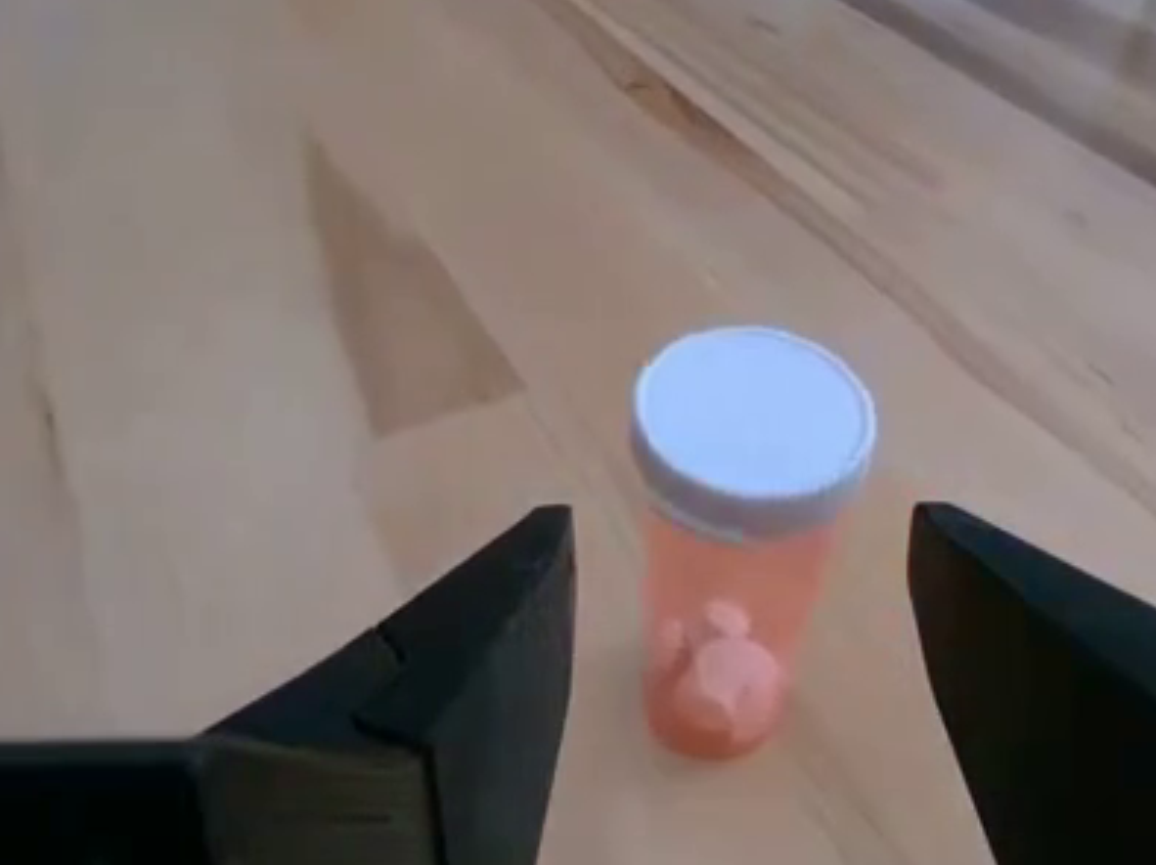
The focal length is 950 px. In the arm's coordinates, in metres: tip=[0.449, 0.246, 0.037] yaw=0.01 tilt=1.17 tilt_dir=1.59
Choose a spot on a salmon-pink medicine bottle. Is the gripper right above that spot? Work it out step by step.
Salmon-pink medicine bottle: pixel (749, 540)
Going straight down, the gripper lands at: (757, 537)
Error right in the image ~ -0.002 m
Error up in the image ~ -0.007 m
Image right, in the arm's axes = (cos(yaw), sin(yaw)) = (cos(0.01), sin(0.01)) = (1.000, 0.010)
Image up, in the arm's axes = (-sin(yaw), cos(yaw)) = (-0.010, 1.000)
Move = error right * image right + error up * image up = -0.002 * (1.000, 0.010) + (-0.007) * (-0.010, 1.000) = (-0.002, -0.007) m
Target = tip + move = (0.449, 0.246) + (-0.002, -0.007) = (0.447, 0.239) m
Distance to move = sqrt((-0.002)**2 + (-0.007)**2) = 0.007 m
Lined up (within 0.02 m)? 0.007 < 0.02, so yes
